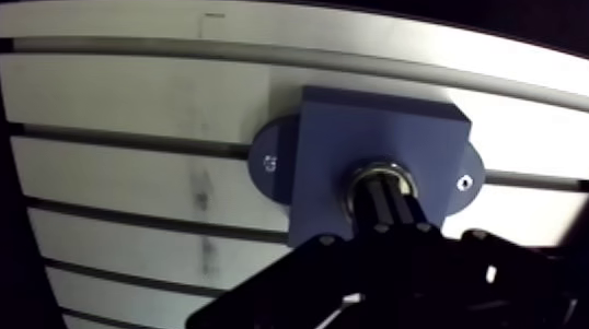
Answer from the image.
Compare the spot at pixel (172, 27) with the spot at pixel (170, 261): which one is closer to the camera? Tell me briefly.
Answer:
I'd say the spot at pixel (172, 27).
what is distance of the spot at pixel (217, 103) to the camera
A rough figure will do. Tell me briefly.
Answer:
Maybe 20 centimetres.
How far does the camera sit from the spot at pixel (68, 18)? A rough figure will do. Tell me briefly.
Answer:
Around 18 centimetres.
